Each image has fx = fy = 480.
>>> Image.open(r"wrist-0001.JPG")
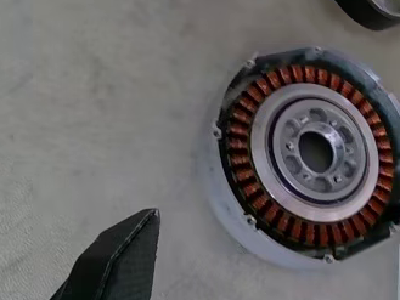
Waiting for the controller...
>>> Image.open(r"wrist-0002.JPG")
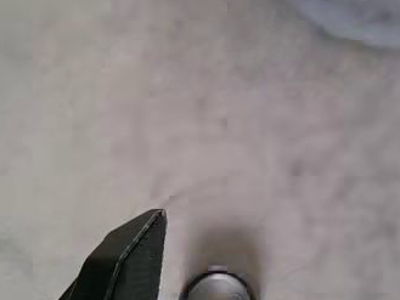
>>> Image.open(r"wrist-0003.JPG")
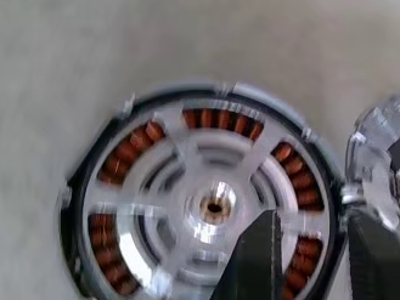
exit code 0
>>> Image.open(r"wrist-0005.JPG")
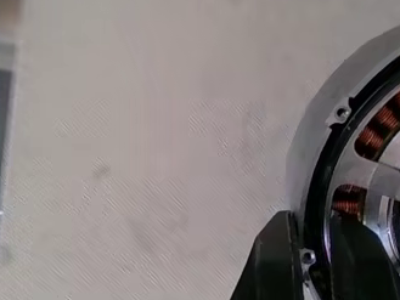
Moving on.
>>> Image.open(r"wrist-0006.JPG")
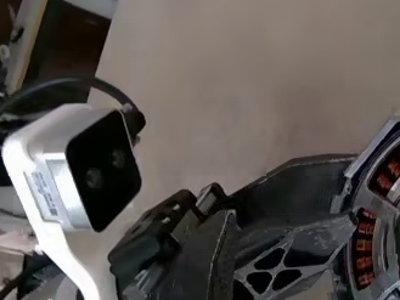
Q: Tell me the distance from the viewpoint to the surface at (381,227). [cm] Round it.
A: About 17 cm.
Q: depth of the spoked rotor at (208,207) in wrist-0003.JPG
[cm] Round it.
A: 13 cm.
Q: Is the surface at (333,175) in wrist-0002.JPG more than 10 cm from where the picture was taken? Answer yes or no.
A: Yes
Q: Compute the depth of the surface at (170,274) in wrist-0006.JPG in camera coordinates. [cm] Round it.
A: About 8 cm from the camera.
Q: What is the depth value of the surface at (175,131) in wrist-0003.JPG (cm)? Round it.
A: I'd estimate 14 cm.
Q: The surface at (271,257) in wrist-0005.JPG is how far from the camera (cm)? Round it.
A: That's 8 cm.
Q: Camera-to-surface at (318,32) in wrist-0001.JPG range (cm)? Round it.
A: 24 cm, roughly.
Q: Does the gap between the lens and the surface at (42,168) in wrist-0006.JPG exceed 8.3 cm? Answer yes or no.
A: Yes
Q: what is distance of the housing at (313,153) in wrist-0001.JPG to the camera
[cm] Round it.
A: Somewhere near 19 cm.
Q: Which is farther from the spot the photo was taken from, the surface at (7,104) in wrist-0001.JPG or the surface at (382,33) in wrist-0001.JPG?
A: Probably the surface at (382,33) in wrist-0001.JPG.
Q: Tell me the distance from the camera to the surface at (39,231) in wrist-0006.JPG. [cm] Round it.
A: Maybe 18 cm.
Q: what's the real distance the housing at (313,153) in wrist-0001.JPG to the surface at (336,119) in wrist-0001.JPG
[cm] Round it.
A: Around 2 cm.
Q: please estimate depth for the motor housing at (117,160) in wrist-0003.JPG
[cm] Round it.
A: Around 13 cm.
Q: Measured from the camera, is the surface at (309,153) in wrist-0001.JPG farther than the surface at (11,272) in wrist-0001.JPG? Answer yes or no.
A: Yes
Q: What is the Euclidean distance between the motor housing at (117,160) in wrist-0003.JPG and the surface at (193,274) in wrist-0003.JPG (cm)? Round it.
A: About 4 cm.
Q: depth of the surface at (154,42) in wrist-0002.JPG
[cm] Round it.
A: 17 cm or so.
